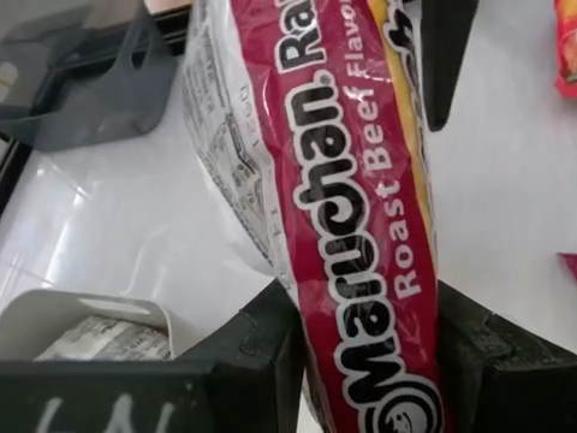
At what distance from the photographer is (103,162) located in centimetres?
44.9

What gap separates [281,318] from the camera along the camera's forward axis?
0.074m

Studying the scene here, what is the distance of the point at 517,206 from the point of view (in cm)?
26.3

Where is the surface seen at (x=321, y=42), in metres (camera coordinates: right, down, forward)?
(0.006, -0.031, 0.069)

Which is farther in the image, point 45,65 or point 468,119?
point 45,65

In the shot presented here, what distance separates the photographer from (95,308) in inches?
11.22

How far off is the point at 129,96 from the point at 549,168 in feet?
1.268

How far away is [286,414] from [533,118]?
1.021 feet

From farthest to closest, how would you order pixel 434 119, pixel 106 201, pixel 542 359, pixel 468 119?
pixel 106 201
pixel 468 119
pixel 434 119
pixel 542 359

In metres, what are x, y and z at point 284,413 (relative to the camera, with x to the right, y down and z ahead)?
(-0.001, 0.036, 0.070)

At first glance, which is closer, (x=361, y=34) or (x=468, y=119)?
(x=361, y=34)

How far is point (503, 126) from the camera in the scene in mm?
295

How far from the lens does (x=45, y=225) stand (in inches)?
17.01

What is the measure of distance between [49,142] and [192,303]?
11.66 inches

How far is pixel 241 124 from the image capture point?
2.93 inches

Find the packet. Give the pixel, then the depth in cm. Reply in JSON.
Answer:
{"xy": [352, 227], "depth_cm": 6.6}

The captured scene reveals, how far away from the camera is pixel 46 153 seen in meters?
0.495

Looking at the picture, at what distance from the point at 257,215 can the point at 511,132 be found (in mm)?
287
